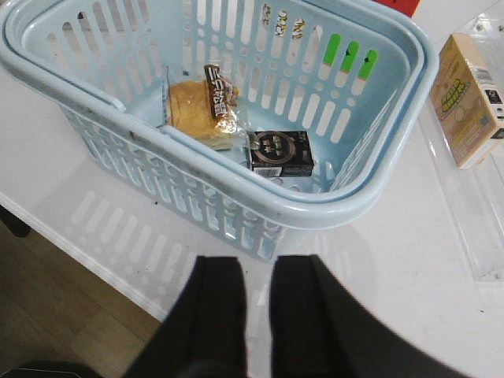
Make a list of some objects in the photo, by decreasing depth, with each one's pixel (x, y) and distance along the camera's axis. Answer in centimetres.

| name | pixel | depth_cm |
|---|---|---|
| clear plastic tray | [475, 198] | 46.8 |
| brown cardboard box | [468, 106] | 45.9 |
| small black box | [284, 153] | 43.5 |
| plastic wrapped snack | [206, 109] | 42.3 |
| light blue plastic basket | [357, 75] | 38.3 |

